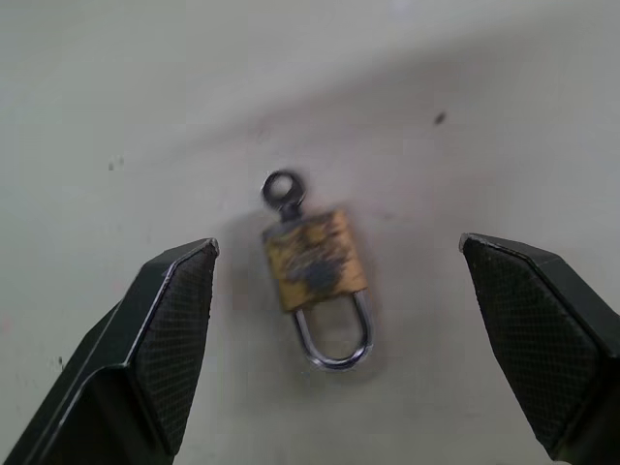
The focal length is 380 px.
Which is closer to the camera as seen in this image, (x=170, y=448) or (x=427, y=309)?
(x=170, y=448)

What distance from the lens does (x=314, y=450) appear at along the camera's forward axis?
8.9cm

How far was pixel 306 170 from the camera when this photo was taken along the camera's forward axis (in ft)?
0.388

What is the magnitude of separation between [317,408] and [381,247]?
0.046 metres

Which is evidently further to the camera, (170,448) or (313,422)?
(313,422)

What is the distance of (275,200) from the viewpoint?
0.115 meters

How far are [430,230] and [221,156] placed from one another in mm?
67

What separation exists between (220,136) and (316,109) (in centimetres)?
3.2

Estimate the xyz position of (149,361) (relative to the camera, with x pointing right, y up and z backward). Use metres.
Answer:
(-0.025, -0.021, -0.062)

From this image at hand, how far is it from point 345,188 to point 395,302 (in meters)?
0.037

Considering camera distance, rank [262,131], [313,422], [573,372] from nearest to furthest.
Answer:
[573,372], [313,422], [262,131]

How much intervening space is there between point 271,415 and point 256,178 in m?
0.066

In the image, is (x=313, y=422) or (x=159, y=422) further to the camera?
(x=313, y=422)

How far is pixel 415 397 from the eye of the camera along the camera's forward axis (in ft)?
0.300

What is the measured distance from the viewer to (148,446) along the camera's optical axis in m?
0.064

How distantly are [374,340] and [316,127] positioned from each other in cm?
6.8

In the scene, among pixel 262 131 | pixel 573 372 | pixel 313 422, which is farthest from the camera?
pixel 262 131

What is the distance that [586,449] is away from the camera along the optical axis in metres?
0.061

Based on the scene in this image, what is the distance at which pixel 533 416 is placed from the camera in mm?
72

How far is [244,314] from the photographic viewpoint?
0.337ft

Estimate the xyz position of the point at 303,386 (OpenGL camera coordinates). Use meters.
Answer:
(0.000, -0.039, -0.096)

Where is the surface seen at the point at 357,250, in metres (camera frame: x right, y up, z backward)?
(0.015, -0.005, -0.109)

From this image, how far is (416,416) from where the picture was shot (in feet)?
0.293
